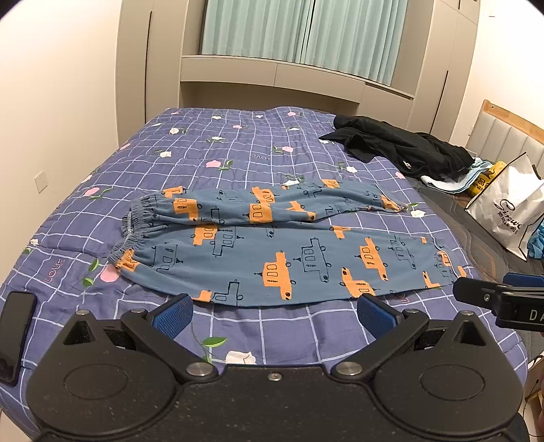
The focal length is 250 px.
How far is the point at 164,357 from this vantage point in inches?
2.42

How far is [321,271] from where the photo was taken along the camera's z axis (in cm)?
40.3

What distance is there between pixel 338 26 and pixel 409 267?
2.209 meters

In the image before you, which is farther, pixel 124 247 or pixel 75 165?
pixel 75 165

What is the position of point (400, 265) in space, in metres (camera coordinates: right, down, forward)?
(0.236, 0.055, 0.436)

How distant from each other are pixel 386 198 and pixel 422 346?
624mm

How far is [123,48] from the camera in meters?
1.221

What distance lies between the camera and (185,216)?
1.423 feet

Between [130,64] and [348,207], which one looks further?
[130,64]

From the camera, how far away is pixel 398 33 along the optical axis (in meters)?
1.579

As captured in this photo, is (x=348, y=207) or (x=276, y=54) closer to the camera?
(x=348, y=207)

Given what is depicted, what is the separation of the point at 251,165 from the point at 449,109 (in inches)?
81.77

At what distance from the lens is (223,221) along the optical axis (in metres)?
0.447

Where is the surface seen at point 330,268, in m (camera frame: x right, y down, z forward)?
(0.091, 0.052, 0.411)

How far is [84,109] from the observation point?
1128 millimetres

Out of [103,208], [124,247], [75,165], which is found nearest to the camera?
[124,247]

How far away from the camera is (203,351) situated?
27.3cm

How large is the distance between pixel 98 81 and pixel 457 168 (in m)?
2.167

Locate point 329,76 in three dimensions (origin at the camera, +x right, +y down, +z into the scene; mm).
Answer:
(392, -1151, 1548)

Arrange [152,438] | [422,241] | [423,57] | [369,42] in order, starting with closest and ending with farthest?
1. [152,438]
2. [422,241]
3. [423,57]
4. [369,42]

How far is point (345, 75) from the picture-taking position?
155.3 centimetres

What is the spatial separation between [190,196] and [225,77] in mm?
1460

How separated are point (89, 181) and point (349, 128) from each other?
40.50 inches
